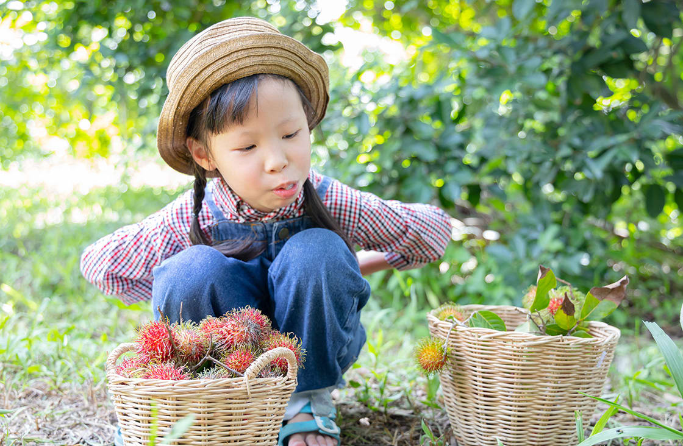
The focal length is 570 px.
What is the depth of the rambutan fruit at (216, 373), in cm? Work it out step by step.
Opposite edges: (196, 376), (231, 374)
Physical span ≈ 5.6 cm
Span in pixels = √((231 - 196)² + (376 - 374)²) = 35 px
Distance from the camera = focal length · physical span / span in pixels = 570 · 5.6 / 35 = 91.2 cm
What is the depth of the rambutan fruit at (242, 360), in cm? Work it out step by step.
Opposite edges: (249, 346), (229, 368)
Physical span ≈ 4.7 cm
Span in pixels = √((249 - 229)² + (368 - 346)²) = 30 px
Distance from the camera = focal length · physical span / span in pixels = 570 · 4.7 / 30 = 89.3 cm
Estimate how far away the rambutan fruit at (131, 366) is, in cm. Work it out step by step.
Opposite edges: (117, 366), (146, 366)
Physical span ≈ 4.6 cm
Span in pixels = 146 - 117 = 29 px
Distance from the camera = focal length · physical span / span in pixels = 570 · 4.6 / 29 = 90.4 cm
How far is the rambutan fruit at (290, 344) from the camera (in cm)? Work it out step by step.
Opposite edges: (269, 334), (286, 372)
Physical span ≈ 7.1 cm
Span in pixels = √((286 - 269)² + (372 - 334)²) = 42 px
Distance from the camera = focal length · physical span / span in pixels = 570 · 7.1 / 42 = 96.4 cm
